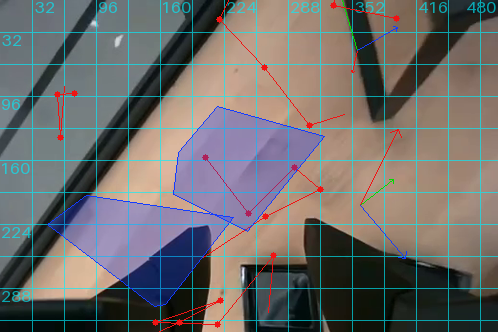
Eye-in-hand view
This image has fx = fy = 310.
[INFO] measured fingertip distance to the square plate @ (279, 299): 156 mm
